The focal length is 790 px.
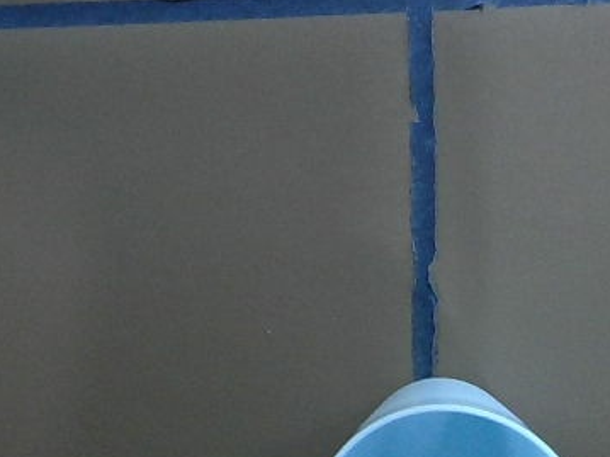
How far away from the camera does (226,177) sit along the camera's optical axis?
12.06 inches

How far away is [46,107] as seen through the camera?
0.317 meters

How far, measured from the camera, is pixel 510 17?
287 millimetres

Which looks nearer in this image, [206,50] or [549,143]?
[549,143]

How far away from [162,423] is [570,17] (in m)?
0.219

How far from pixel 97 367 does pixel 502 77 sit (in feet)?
0.632

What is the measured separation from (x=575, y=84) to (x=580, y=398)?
0.116 m

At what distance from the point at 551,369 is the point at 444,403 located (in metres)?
0.090

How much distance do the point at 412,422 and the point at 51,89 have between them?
191 mm

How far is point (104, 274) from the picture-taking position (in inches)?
12.43

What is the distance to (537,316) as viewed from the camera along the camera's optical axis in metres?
0.289

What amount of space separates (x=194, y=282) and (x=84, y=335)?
49mm

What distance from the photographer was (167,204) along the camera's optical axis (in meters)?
0.311

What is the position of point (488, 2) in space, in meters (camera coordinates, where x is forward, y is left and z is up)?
(0.288, -0.069, 0.085)

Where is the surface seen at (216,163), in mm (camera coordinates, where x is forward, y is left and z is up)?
(307, 34, 25)

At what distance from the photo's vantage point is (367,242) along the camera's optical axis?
0.298 metres

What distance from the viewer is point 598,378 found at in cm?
28.6

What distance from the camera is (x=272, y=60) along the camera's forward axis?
30.2 centimetres

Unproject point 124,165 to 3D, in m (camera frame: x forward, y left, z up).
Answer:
(0.313, 0.071, 0.025)

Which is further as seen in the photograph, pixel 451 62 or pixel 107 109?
pixel 107 109

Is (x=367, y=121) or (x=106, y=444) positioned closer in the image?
(x=367, y=121)
